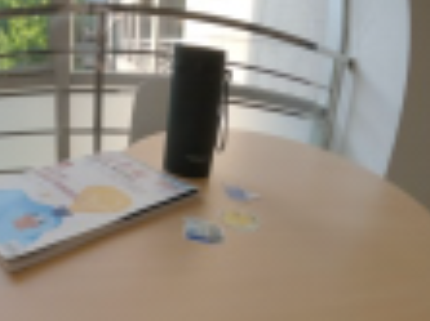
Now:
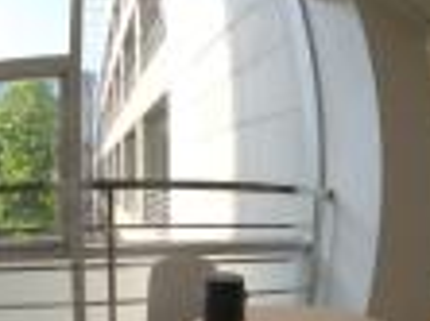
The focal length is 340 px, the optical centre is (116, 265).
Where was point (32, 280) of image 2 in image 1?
[13, 108]
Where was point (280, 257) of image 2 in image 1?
[292, 111]
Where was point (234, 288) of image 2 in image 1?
[212, 58]
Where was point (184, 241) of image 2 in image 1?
hidden
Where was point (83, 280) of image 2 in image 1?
[67, 106]
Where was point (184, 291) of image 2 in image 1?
hidden
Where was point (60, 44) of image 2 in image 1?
out of view
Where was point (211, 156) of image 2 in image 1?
[224, 3]
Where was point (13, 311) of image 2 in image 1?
out of view
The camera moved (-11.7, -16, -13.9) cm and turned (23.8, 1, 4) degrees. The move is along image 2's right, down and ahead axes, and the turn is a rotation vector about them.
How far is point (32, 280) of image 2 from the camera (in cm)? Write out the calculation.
Match in image 1: (13, 108)
Lens distortion: too large to triangulate
Estimated depth: about 185.0 cm
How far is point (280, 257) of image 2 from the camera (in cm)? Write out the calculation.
Match in image 1: (292, 111)
Lens distortion: too large to triangulate
Estimated depth: about 203.0 cm
